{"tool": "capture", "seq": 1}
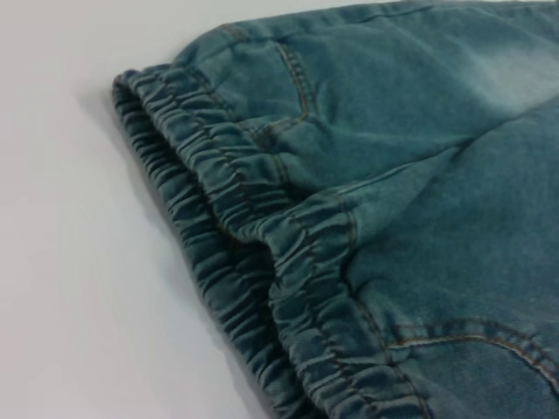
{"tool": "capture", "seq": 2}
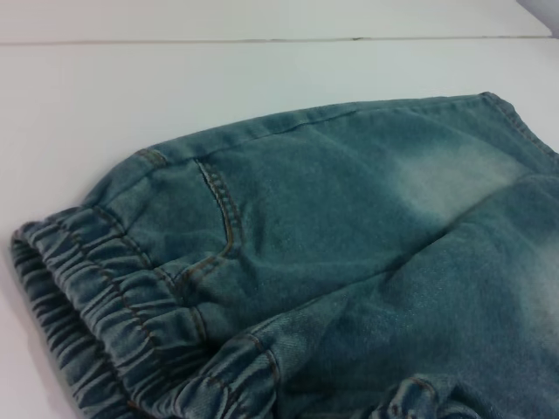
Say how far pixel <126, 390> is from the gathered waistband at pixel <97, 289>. Straight line: 44mm.
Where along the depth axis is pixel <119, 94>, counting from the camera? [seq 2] About 346mm from the camera.
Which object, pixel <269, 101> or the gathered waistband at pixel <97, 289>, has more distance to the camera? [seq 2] I'd go with pixel <269, 101>.
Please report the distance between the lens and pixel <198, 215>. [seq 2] Approximately 289mm.
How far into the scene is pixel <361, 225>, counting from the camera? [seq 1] Its depth is about 250mm.
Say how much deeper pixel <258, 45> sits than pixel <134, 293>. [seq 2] Approximately 227mm.
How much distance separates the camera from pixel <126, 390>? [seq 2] The camera is 212mm from pixel <126, 390>.
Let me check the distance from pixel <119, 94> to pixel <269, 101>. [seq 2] Straight line: 115mm.
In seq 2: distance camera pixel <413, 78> Roughly 536mm from the viewpoint.
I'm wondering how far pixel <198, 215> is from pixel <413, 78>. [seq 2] About 335mm.
